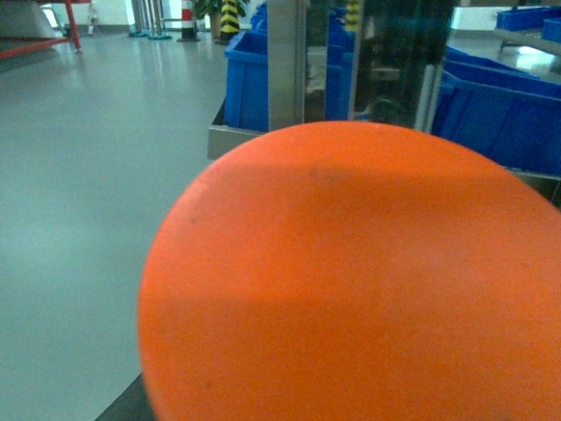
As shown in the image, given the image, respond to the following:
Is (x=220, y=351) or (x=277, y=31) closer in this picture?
(x=220, y=351)

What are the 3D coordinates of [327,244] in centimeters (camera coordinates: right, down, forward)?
(0.9, 0.6, 7.2)

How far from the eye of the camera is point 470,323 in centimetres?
6.4

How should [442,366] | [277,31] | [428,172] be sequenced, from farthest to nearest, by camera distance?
[277,31] → [428,172] → [442,366]

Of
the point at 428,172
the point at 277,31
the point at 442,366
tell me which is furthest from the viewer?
the point at 277,31

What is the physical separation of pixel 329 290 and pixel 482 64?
1.67m

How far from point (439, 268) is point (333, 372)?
2.7 centimetres

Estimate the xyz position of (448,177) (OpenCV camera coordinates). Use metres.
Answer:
(0.035, -0.007, 0.081)

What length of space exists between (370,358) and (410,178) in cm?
3.8

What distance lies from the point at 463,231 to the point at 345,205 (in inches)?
0.90

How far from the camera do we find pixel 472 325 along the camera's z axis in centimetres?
6.4

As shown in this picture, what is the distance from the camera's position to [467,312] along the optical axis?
0.07 m

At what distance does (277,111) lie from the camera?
0.73 metres

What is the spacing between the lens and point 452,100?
0.83 meters

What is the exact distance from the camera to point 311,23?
23.89 inches

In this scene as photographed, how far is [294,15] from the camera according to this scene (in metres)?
0.65

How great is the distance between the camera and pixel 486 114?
84.5 centimetres

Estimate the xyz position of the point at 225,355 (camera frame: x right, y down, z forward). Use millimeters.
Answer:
(-9, 23, 62)

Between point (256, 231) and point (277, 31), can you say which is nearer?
point (256, 231)

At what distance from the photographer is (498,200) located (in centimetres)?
7.8

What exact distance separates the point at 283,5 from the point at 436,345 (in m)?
0.69

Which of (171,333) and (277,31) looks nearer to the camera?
(171,333)
